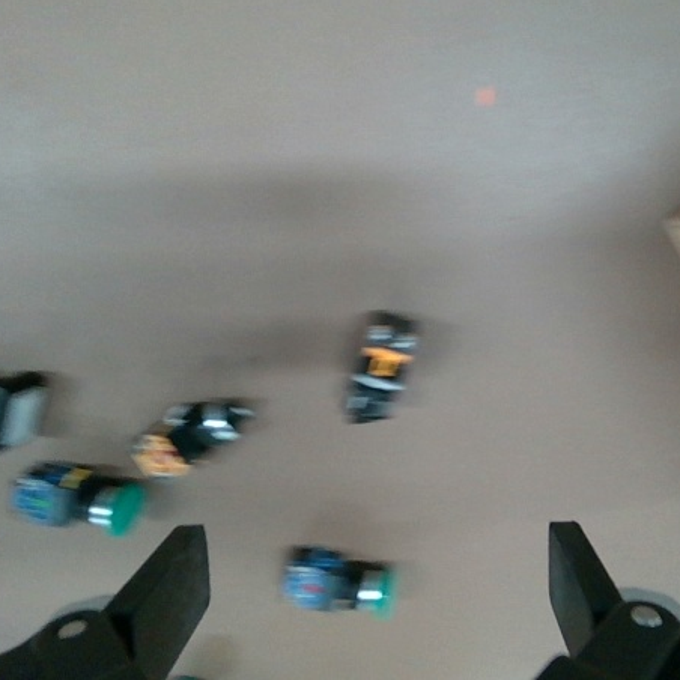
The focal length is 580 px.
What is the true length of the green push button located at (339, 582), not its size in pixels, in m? 0.082 metres
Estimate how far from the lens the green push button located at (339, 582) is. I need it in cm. 42.6 centimetres
